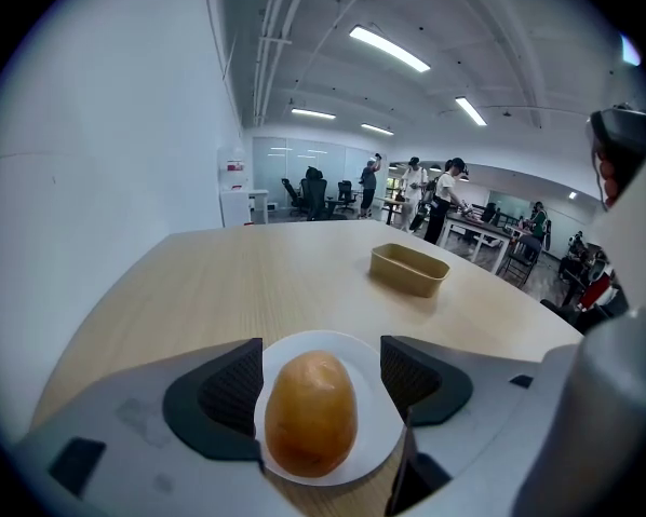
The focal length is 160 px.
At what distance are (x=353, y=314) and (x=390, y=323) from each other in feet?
0.183

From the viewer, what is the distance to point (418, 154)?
4.228 m

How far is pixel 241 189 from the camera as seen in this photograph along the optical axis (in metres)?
1.515

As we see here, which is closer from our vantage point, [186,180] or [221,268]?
[221,268]

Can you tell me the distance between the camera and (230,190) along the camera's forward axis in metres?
1.444

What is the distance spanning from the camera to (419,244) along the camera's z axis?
56.3 centimetres

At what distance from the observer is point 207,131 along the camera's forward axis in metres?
0.899

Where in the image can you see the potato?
[312, 413]

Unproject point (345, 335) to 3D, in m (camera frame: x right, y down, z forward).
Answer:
(0.028, 0.095, 0.189)

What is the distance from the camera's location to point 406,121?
13.113 ft

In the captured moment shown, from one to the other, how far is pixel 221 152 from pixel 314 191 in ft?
3.834

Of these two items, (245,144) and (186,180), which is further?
(245,144)

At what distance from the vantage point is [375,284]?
310mm

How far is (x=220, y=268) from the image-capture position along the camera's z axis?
327 mm

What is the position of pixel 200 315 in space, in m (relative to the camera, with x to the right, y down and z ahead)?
(-0.182, 0.085, 0.201)

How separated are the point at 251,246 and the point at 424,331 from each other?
1.478ft

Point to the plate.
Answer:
(376, 432)

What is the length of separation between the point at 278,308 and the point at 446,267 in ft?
1.125

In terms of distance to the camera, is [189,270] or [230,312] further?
[189,270]
